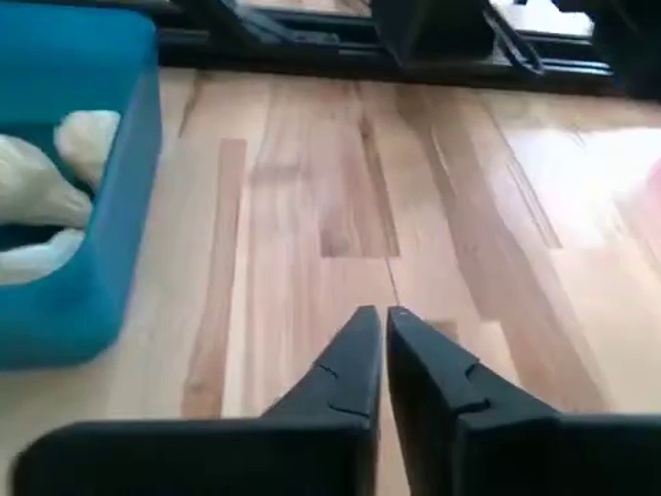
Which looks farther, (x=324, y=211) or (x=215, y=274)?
(x=324, y=211)

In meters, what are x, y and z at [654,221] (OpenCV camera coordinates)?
(0.211, -0.017, 0.280)

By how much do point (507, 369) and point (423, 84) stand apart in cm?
25.0

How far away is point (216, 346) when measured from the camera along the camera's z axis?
199mm

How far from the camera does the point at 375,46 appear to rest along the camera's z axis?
0.35 meters

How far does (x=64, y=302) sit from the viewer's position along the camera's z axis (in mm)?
151

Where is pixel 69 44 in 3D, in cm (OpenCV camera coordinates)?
(-14.4, -11.3, 25.2)

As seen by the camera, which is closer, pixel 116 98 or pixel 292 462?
pixel 292 462

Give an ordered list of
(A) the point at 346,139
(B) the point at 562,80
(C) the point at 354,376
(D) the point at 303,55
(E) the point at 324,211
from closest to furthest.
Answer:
(C) the point at 354,376 → (E) the point at 324,211 → (A) the point at 346,139 → (D) the point at 303,55 → (B) the point at 562,80

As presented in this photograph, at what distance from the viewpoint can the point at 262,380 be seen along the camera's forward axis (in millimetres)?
191

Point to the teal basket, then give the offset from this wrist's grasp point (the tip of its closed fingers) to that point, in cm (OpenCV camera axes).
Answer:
[117, 207], offset (-9.8, -3.5, 7.0)

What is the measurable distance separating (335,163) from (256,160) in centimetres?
5.0

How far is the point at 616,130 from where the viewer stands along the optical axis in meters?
0.35

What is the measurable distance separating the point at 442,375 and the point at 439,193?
224mm

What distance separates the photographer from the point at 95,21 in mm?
244

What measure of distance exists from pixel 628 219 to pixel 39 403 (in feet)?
1.09

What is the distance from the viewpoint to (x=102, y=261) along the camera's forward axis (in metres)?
0.16

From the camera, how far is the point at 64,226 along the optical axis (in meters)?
0.23
